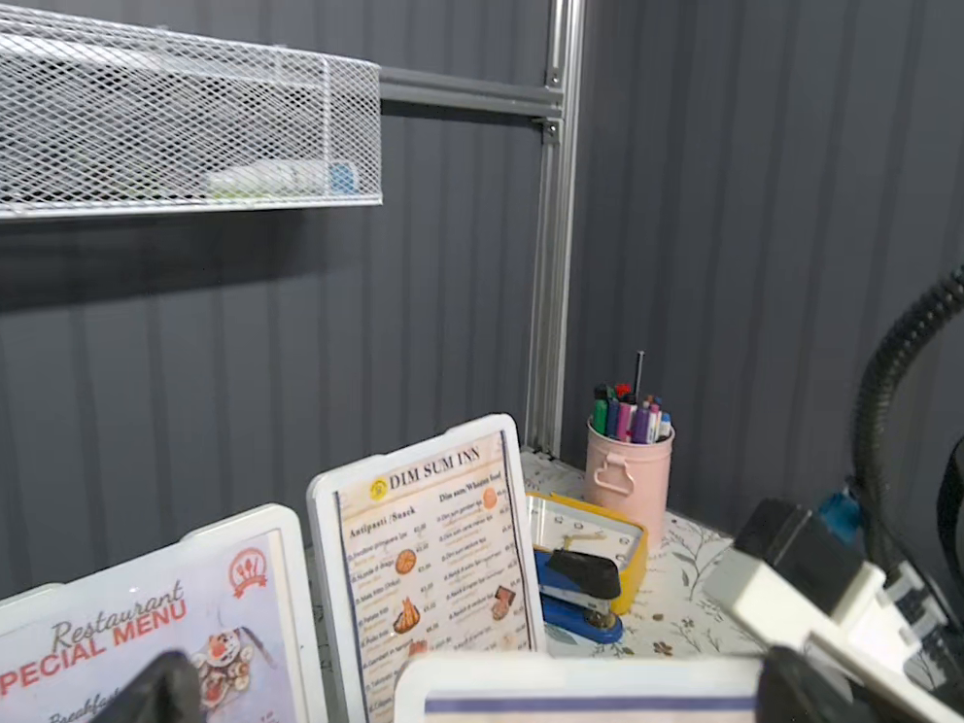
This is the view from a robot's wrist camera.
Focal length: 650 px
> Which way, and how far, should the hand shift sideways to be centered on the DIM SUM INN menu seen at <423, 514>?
Left: 0.031 m.
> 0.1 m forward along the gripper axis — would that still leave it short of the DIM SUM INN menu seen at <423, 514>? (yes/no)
Yes.
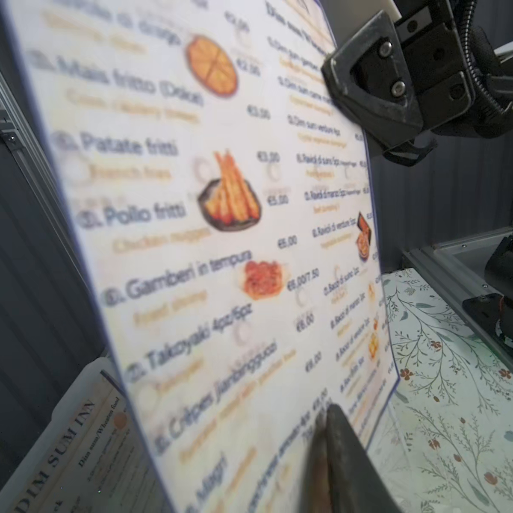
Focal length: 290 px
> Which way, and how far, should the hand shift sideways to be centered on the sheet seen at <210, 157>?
Left: 0.018 m.
